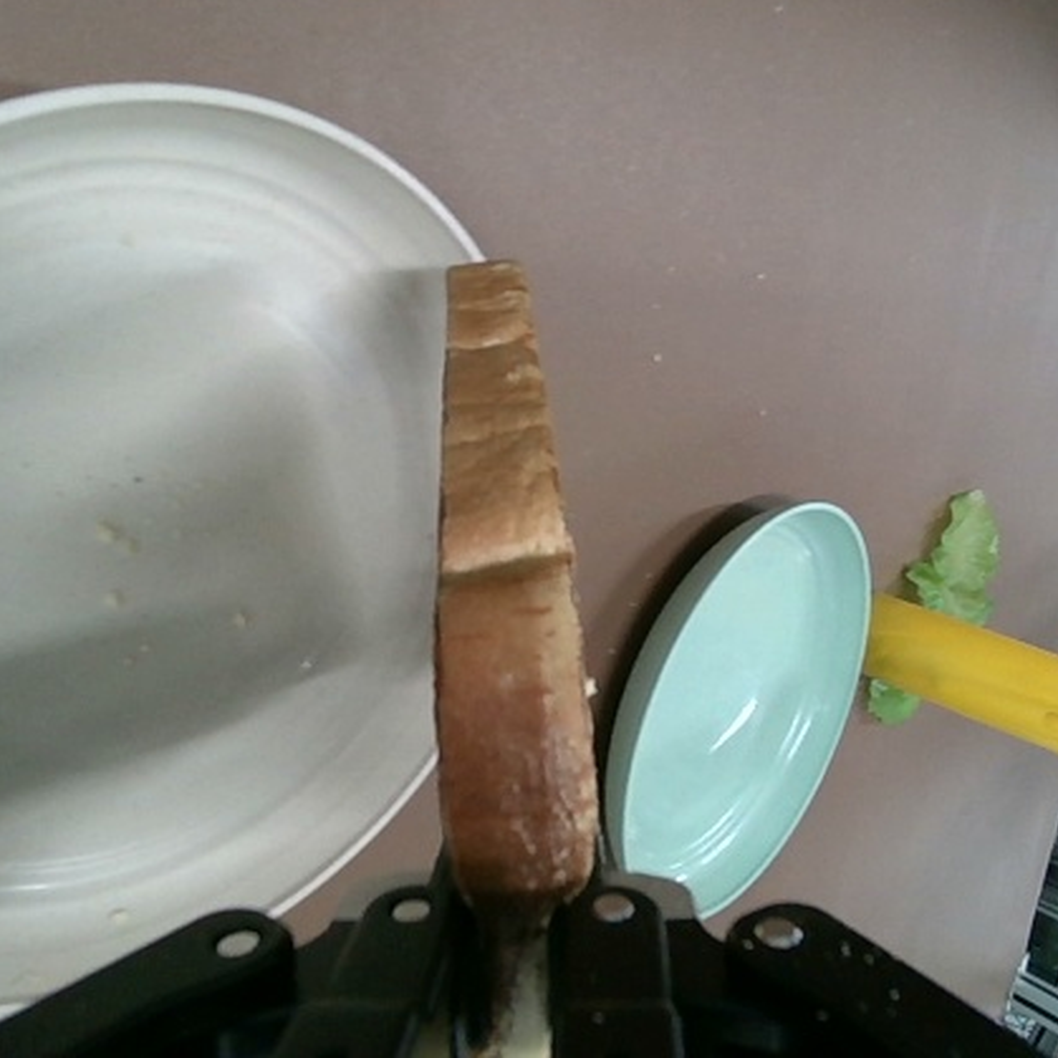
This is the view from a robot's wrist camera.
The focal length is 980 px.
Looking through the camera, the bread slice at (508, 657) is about 4.6 inches away.
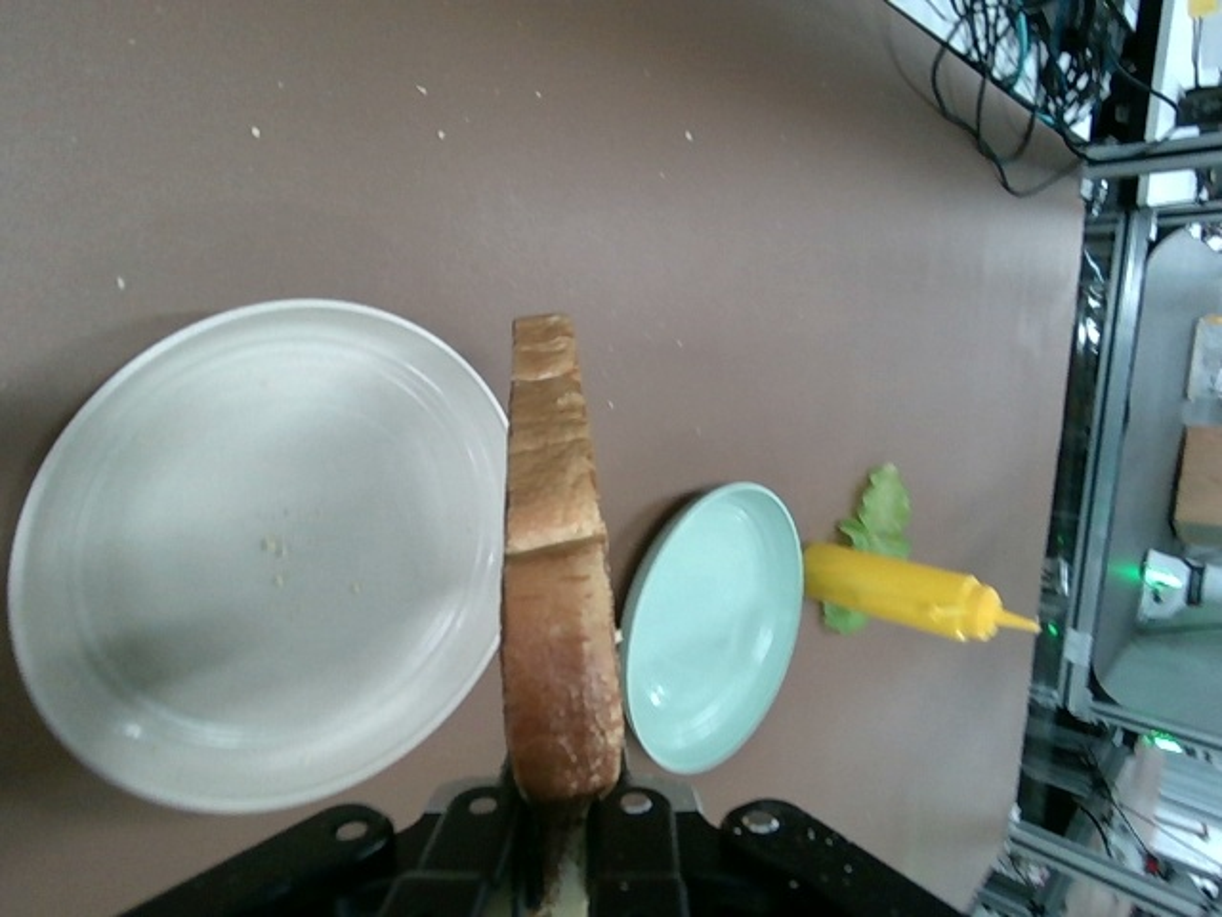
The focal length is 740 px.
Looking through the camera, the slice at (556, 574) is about 4.8 inches away.
